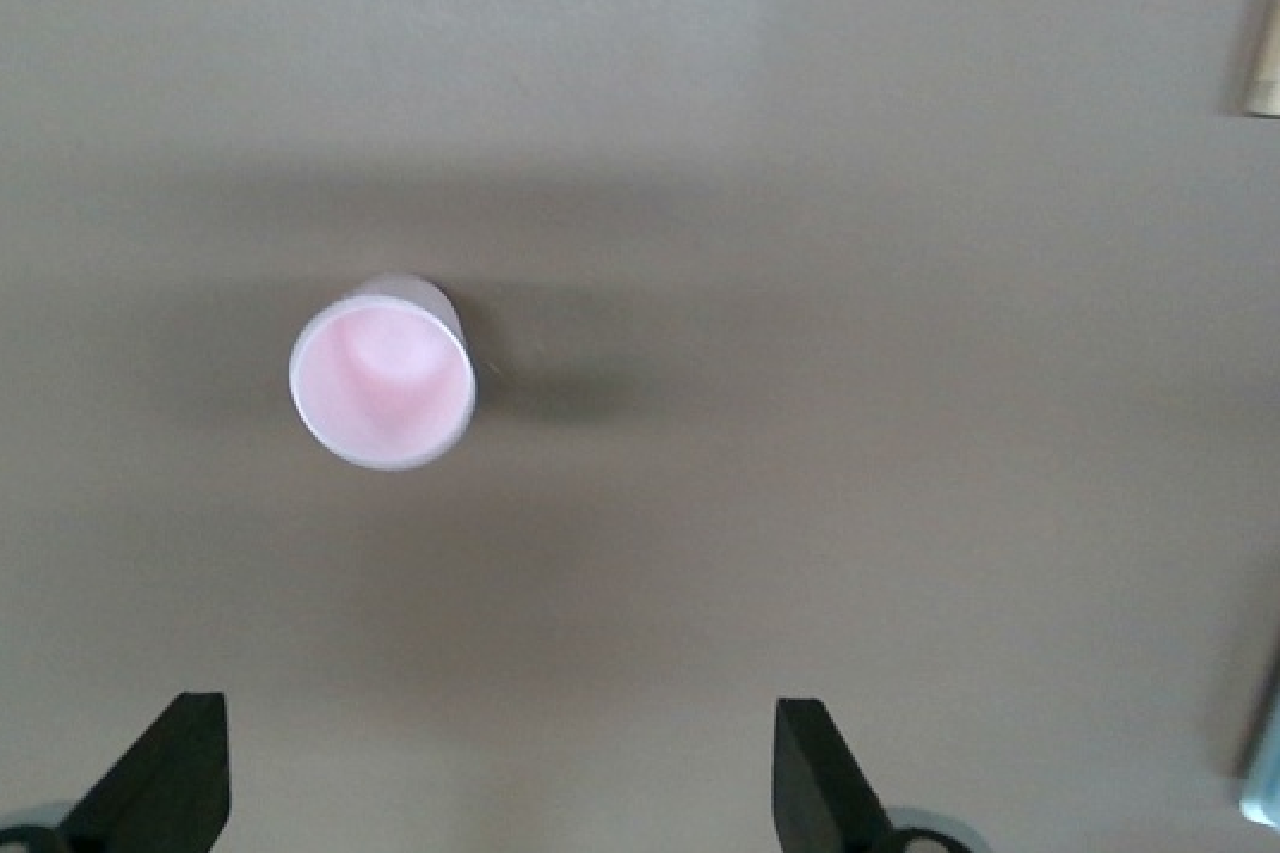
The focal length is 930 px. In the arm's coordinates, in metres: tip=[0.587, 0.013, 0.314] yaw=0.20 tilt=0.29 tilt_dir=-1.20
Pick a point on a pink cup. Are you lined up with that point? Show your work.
Pink cup: pixel (383, 383)
Where the gripper would land: (508, 260)
Error right in the image ≈ -0.064 m
Error up in the image ≈ -0.055 m
Image right, in the arm's axes = (cos(yaw), sin(yaw)) = (cos(0.20), sin(0.20)) = (0.980, 0.199)
Image up, in the arm's axes = (-sin(yaw), cos(yaw)) = (-0.199, 0.980)
Move = error right × image right + error up × image up = -0.064 × (0.980, 0.199) + (-0.055) × (-0.199, 0.980) = (-0.052, -0.067) m
Goal = tip + move = (0.587, 0.013) + (-0.052, -0.067) = (0.535, -0.054) m
Length of the move = √((-0.052)² + (-0.067)²) = 0.085 m
Lined up (within 0.02 m)? 0.085 ≥ 0.02, so no
